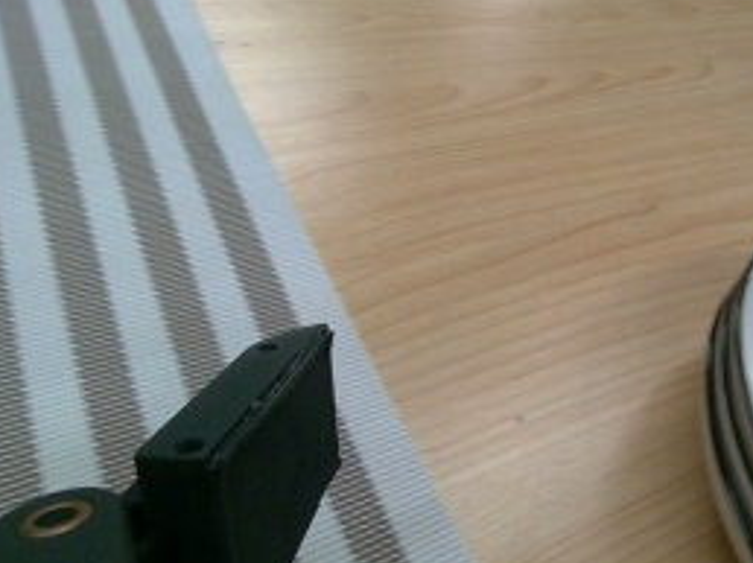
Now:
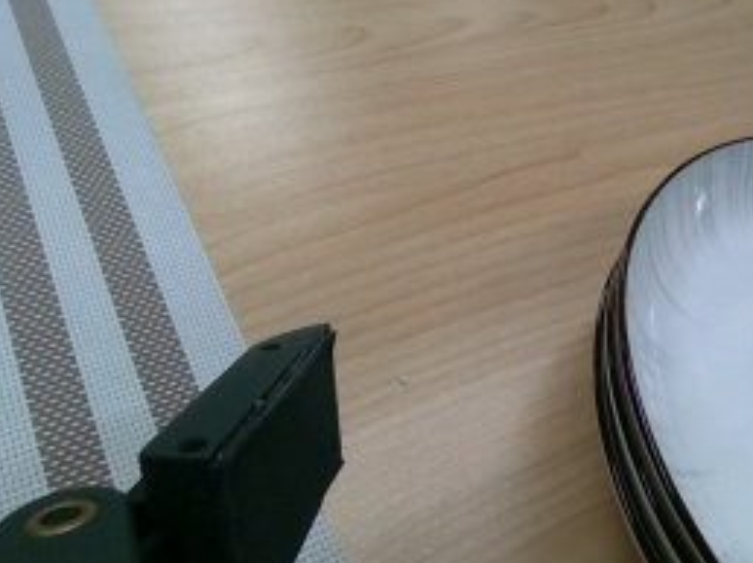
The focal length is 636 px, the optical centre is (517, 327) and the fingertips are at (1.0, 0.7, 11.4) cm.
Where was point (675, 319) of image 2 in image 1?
out of view
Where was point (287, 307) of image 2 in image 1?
[411, 347]
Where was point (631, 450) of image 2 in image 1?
[750, 477]
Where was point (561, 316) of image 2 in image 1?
[654, 361]
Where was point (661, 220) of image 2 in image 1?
out of view
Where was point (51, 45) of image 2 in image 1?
[185, 98]
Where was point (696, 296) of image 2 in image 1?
out of view
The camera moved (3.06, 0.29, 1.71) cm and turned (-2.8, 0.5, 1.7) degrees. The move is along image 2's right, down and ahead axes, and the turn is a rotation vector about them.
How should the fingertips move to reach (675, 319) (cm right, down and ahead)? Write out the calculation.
Match in image 1: out of view, so can't triangulate
Estimated depth ~ 17.9 cm
Right of the camera = (x - centre x) * depth / focal length = (675 - 517) * 17.9 / 636 = 4.4 cm
Down from the camera = (y - centre y) * depth / focal length = (319 - 327) * 17.9 / 636 = -0.2 cm
Offset = (right, down, depth) - fingertips = (4.4, -0.2, 17.9) - (1.0, 0.7, 11.4) = (3.4, -0.9, 6.5) cm
Would the fingertips close on that exact spot? no
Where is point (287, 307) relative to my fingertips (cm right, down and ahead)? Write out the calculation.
Match in image 1: (411, 347)
Lens distortion: small
Without the rotation = (411, 347) rotated by (2.8, -0.5, -1.7) degrees = (406, 319)
Parallax in x = 406 - 287 = 119 px
Pixels from centre = 406 - 517 = -111 px
Depth = (focal length * move right - pixels from centre * move ahead) / parallax = (636 * 3.06 - (-111) * 1.71) / 119 = (1946.16 - (-189.81)) / 119 = 2135.97 / 119 = 17.9 cm
Right of the camera = (x - centre x) * depth / focal length = (287 - 517) * 17.9 / 636 = -6.5 cm
Down from the camera = (y - centre y) * depth / focal length = (307 - 327) * 17.9 / 636 = -0.6 cm
Offset = (right, down, depth) - fingertips = (-6.5, -0.6, 17.9) - (1.0, 0.7, 11.4) = (-7.5, -1.3, 6.5) cm
Would the fingertips close on that exact spot? no
